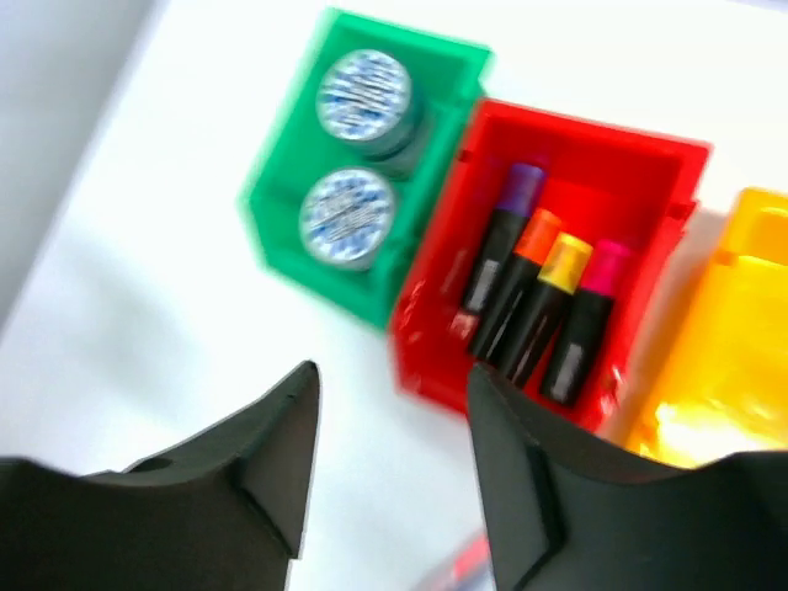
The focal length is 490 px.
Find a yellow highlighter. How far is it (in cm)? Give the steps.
Position in the image: (530, 331)
Edges: (527, 300), (560, 319)
Span in pixels = √((560 − 527)² + (319 − 300)²) = 38 px
Actual span ≈ 2.4 cm
Distance = focal length × actual span ÷ span in pixels = 490 × 2.4 ÷ 38 = 30.9 cm
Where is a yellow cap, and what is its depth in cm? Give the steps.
Position in the image: (570, 253)
Edges: (555, 286), (577, 238)
Span in pixels = √((577 − 555)² + (286 − 238)²) = 53 px
Actual span ≈ 3.3 cm
Distance = focal length × actual span ÷ span in pixels = 490 × 3.3 ÷ 53 = 30.5 cm
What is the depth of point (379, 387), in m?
0.35
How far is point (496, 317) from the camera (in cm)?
31.0
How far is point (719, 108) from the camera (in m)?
0.30
